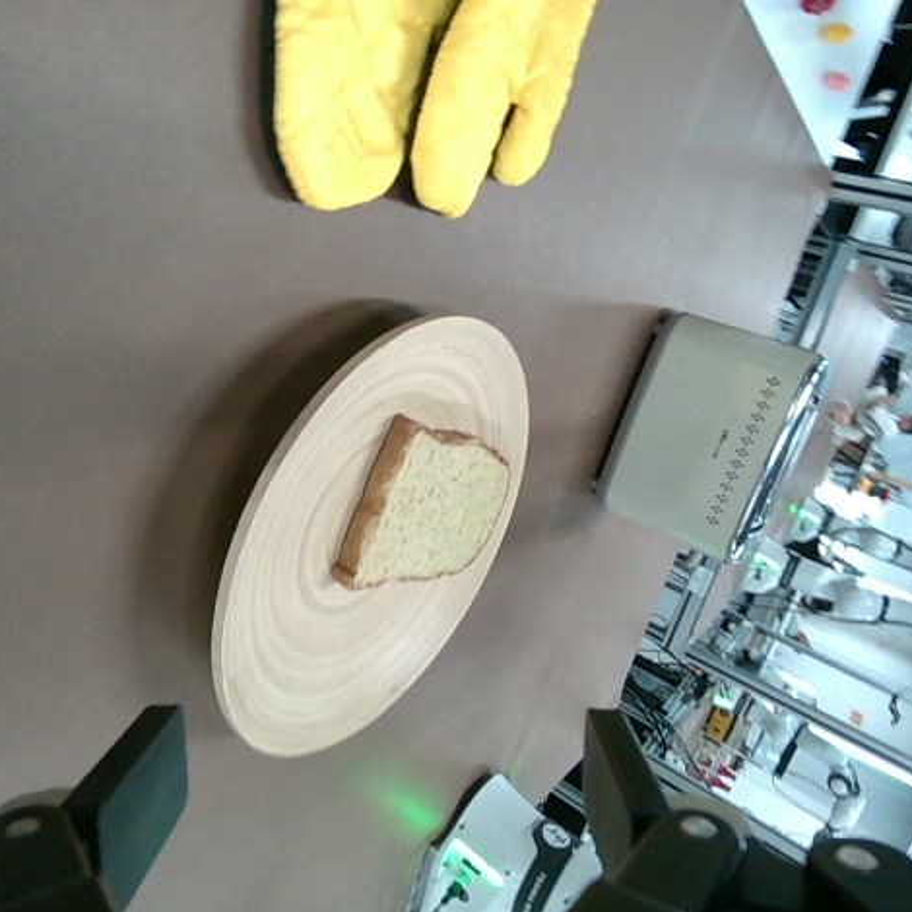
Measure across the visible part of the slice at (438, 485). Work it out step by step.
Real size ≈ 10.9 cm
Endpoints: (401, 579), (459, 433)
Size in the image = sqrt((459 - 401)^2 + (579 - 433)^2) = 157 px
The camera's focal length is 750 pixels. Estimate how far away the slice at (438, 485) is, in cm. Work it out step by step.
Depth = focal length * real size / size in the image = 750 * 10.9 / 157 = 52.1 cm
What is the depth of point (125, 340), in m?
0.316
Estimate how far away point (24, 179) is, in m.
0.259
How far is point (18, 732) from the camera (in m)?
0.350
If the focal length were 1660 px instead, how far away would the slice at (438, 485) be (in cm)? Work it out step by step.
Depth = focal length * real size / size in the image = 1660 * 10.9 / 157 = 115.2 cm
